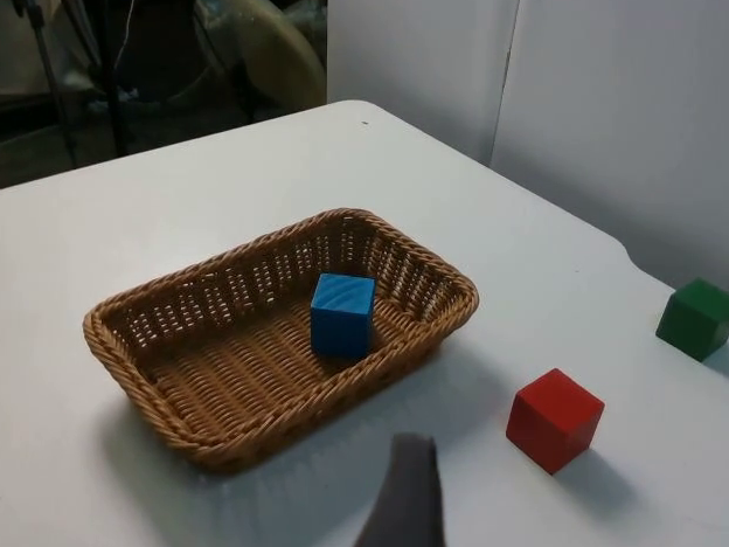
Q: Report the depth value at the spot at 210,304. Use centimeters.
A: 64.3
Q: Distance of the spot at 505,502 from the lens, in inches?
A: 20.8
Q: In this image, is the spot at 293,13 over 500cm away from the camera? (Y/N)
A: N
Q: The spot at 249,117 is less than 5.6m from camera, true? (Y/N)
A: Y
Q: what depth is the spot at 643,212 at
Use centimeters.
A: 85.3
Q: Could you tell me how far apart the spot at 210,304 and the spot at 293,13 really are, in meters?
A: 1.829
